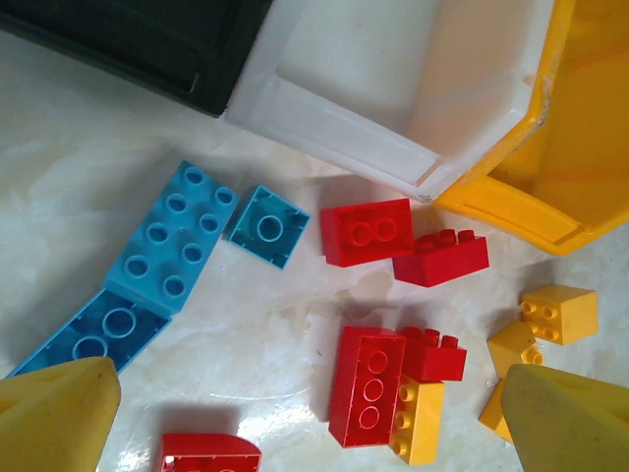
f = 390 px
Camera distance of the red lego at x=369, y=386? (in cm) 21.8 centimeters
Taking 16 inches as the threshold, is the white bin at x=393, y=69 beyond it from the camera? no
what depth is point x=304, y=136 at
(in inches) 7.0 inches
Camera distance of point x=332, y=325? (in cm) 23.1 centimeters
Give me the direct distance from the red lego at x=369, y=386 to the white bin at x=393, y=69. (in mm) 191 millimeters
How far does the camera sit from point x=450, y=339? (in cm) 23.4 centimeters
